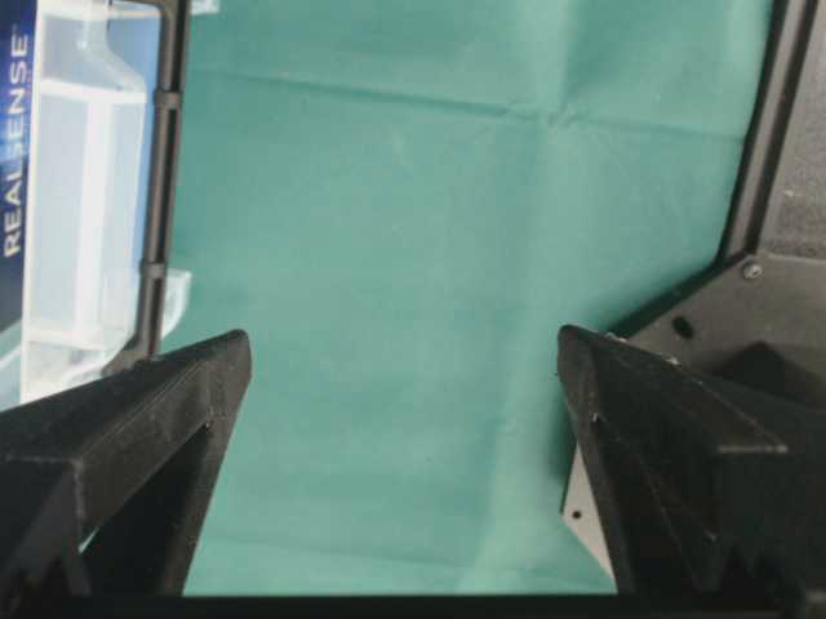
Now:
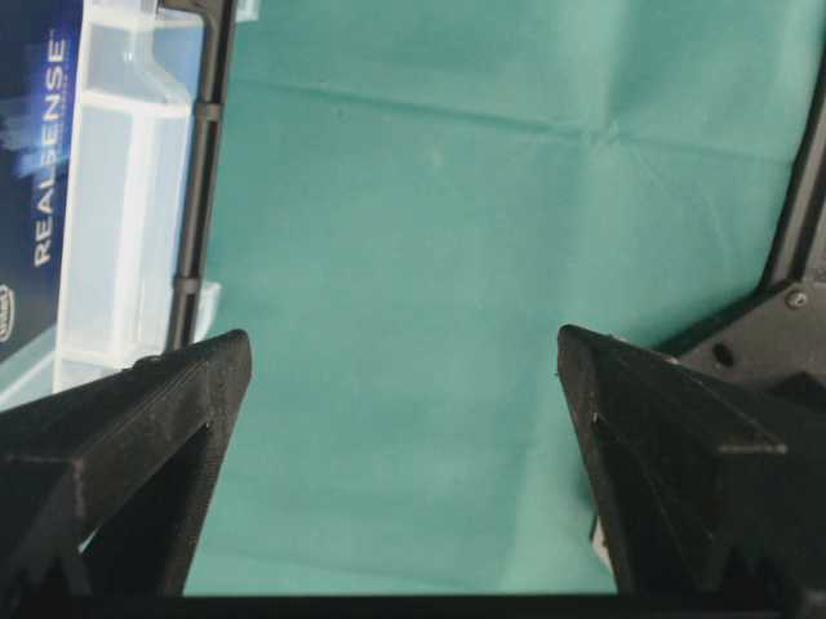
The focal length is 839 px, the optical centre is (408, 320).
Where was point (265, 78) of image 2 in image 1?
[227, 69]
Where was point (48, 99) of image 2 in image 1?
[13, 93]
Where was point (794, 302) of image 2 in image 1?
[749, 274]
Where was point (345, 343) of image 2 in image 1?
[315, 328]
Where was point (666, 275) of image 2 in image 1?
[626, 252]
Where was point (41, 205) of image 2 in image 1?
[10, 197]
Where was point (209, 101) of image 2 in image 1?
[168, 90]
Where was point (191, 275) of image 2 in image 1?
[157, 260]
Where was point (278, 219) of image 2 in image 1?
[245, 208]
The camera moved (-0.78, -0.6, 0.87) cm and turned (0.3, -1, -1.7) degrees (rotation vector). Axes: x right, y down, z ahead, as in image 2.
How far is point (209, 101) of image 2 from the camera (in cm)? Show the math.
In image 1: (168, 90)
Lens distortion: small
With the camera's turn undone = (168, 90) rotated by (-0.3, 1, 1.7) degrees = (191, 89)
Parallax in x = 191 - 209 = -18 px
Pixels from centre = 191 - 408 = -217 px
Depth = (focal length · move right - pixels from centre · move ahead) / parallax = (839 · (-0.78) - (-217) · 0.87) / (-18) = (-654.42 - (-188.79)) / (-18) = -465.63 / (-18) = 25.9 cm
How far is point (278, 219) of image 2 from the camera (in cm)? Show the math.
In image 1: (245, 208)
Lens distortion: small
With the camera's turn undone = (245, 208) rotated by (-0.3, 1, 1.7) degrees = (264, 208)
Parallax in x = 264 - 278 = -14 px
Pixels from centre = 264 - 408 = -144 px
Depth = (focal length · move right - pixels from centre · move ahead) / parallax = (839 · (-0.78) - (-144) · 0.87) / (-14) = (-654.42 - (-125.28)) / (-14) = -529.14 / (-14) = 37.8 cm
